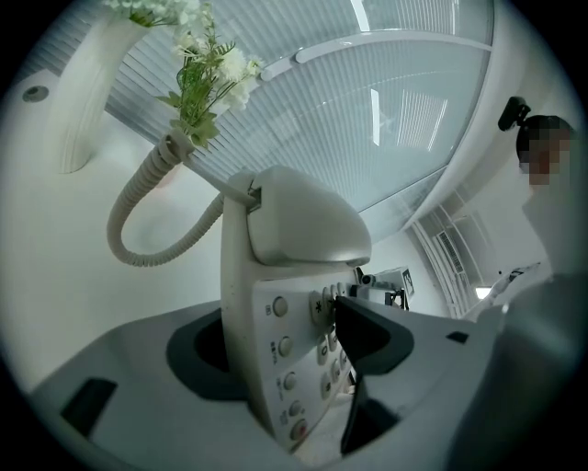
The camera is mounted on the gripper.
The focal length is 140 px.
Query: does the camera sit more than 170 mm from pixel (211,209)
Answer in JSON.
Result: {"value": false}
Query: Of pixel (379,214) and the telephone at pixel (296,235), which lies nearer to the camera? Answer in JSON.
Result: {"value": "telephone at pixel (296,235)"}
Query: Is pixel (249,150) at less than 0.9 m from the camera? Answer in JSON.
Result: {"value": true}
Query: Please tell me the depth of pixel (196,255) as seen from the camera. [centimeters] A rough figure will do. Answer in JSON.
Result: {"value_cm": 26}
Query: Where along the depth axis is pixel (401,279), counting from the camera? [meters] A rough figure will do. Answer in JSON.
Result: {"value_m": 0.20}
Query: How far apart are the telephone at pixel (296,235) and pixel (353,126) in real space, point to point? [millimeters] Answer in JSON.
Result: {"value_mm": 594}
